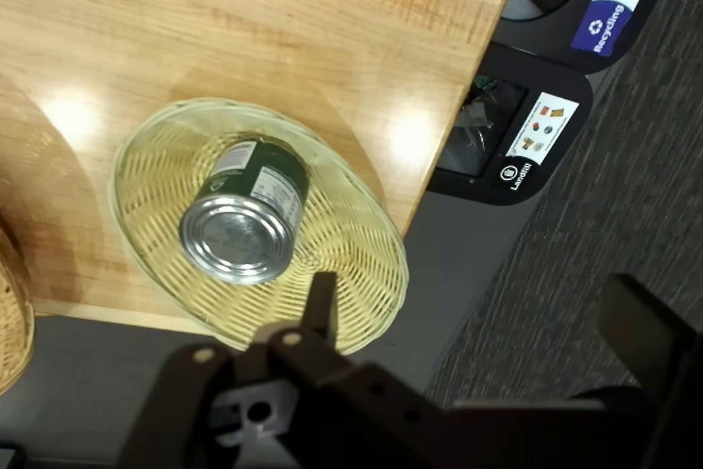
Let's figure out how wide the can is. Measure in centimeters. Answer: Approximately 6 centimeters
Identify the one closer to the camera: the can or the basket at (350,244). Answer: The can
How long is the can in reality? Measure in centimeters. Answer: Approximately 10 centimeters
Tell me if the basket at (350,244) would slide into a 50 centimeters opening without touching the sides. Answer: Yes
